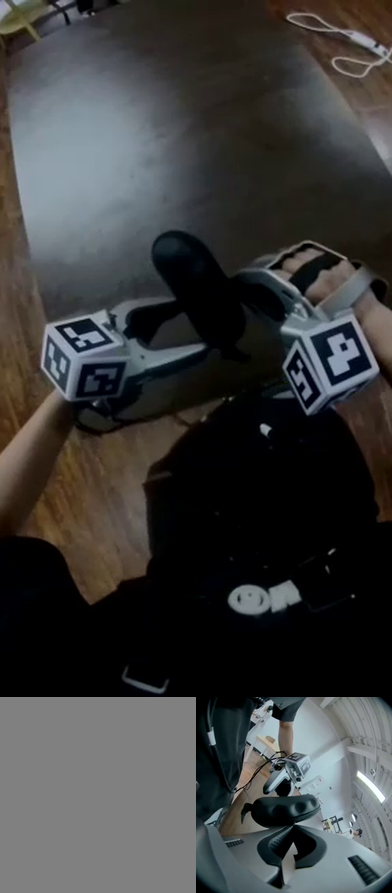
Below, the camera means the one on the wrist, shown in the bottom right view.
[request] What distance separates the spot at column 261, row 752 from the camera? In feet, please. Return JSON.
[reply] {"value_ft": 5.6}
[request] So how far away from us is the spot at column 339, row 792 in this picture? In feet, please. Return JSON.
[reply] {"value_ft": 9.6}
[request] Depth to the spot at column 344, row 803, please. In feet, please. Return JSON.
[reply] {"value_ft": 11.6}
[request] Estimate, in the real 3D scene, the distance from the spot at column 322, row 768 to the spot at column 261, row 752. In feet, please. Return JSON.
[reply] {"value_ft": 7.8}
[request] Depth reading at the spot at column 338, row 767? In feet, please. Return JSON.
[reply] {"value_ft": 6.6}
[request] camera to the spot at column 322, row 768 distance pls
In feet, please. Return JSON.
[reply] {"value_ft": 6.3}
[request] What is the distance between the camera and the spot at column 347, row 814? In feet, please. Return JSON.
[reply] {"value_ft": 13.3}
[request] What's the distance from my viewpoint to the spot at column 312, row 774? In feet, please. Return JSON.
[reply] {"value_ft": 7.1}
